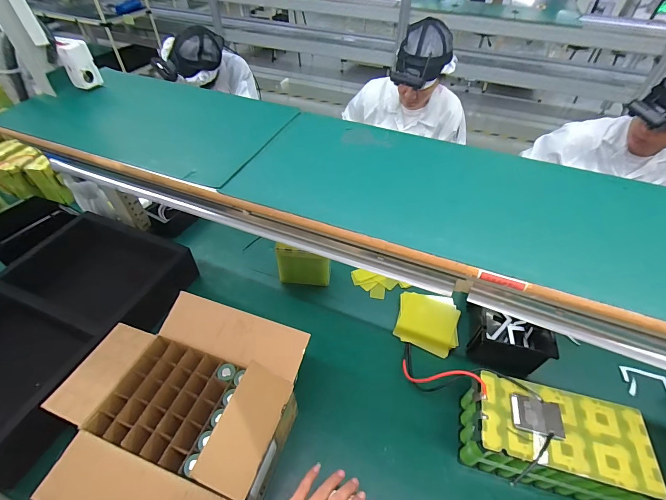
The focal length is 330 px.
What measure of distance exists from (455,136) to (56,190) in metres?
1.403

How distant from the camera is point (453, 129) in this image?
3.885 ft

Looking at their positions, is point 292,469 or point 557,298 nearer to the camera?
point 557,298

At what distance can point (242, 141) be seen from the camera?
2.045 feet

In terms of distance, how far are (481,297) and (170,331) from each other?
575 mm

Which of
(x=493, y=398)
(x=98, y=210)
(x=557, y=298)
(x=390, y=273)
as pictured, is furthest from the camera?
(x=98, y=210)

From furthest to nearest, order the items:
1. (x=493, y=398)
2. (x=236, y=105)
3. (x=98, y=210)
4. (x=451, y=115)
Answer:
(x=451, y=115), (x=98, y=210), (x=236, y=105), (x=493, y=398)

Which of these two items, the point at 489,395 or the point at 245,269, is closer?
the point at 489,395

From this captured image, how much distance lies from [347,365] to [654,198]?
62.9 centimetres

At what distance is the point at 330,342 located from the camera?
796 millimetres

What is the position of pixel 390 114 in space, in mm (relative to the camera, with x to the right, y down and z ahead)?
(210, -497, 1216)

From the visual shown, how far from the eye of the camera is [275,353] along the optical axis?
62.0 centimetres

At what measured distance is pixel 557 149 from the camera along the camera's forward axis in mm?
1074

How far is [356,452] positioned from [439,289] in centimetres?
38.9

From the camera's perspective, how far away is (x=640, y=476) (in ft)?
1.685

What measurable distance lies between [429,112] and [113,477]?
124.2 centimetres

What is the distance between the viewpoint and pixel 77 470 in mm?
473

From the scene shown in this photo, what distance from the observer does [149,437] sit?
1.816ft

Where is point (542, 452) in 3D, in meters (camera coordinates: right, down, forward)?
(0.336, 0.325, 0.532)

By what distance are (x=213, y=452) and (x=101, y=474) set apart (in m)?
0.158

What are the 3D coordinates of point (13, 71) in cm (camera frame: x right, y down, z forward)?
(-70.0, -39.2, 72.7)

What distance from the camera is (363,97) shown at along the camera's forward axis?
4.072ft

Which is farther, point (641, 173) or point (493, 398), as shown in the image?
point (641, 173)
